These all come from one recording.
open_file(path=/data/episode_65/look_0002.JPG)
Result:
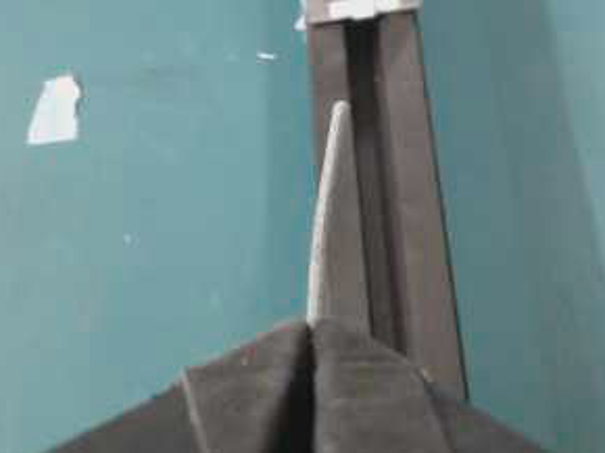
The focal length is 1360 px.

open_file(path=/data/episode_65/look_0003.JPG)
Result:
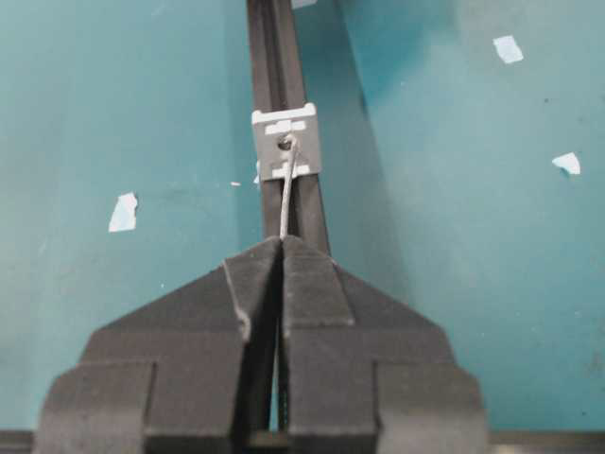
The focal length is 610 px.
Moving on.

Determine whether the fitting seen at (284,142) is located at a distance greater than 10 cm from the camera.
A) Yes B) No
A) Yes
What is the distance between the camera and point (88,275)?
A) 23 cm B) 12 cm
A) 23 cm
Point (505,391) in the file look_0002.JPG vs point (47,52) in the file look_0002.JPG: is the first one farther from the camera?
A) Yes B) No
B) No
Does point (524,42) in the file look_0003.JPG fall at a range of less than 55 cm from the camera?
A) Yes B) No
A) Yes
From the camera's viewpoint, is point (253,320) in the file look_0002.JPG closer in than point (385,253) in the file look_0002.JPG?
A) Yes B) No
B) No
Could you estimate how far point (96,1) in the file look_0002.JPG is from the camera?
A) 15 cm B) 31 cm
B) 31 cm
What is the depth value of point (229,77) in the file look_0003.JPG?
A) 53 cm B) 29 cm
B) 29 cm
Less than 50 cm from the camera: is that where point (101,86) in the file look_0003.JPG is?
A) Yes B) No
A) Yes
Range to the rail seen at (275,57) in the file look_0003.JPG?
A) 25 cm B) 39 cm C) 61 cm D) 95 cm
A) 25 cm
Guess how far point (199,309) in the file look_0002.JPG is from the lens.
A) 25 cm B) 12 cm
A) 25 cm
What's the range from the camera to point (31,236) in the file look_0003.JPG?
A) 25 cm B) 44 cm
A) 25 cm
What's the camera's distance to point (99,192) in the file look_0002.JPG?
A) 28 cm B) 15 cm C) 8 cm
A) 28 cm
